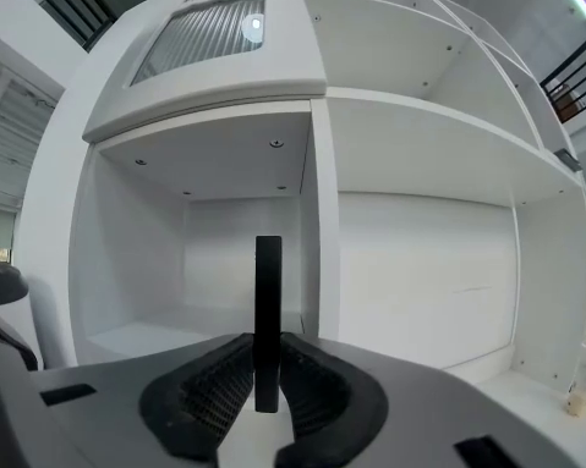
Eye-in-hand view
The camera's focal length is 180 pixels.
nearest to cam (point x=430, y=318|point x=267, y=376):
Point x=267, y=376
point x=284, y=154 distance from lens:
0.221 m
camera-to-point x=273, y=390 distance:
0.100 m
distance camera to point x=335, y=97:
0.150 m
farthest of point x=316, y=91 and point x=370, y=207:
Point x=370, y=207
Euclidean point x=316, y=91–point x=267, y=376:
0.229 m
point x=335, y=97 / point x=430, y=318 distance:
0.474 m
